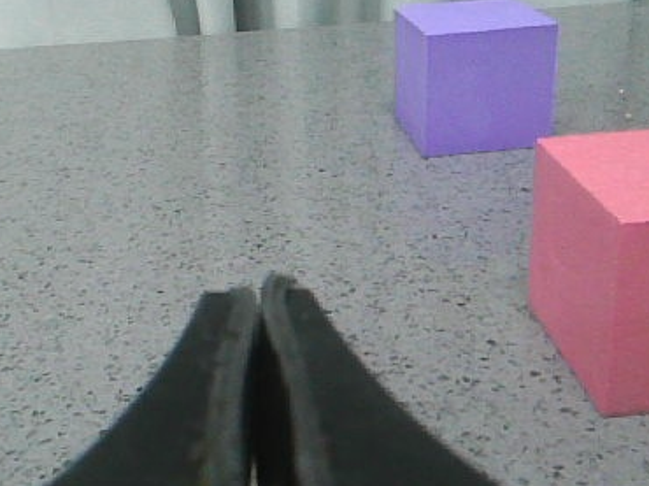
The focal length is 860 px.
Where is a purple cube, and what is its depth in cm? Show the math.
Pixel: (476, 62)
Opposite edges: (396, 79), (554, 76)
Apparent span = sqrt((554 - 396)**2 + (79 - 76)**2) = 158 px
Actual span ~ 7.5 cm
Depth = focal length * actual span / apparent span = 860 * 7.5 / 158 = 40.8 cm
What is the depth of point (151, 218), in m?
0.362
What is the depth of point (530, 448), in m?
0.224
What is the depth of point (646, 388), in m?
0.231
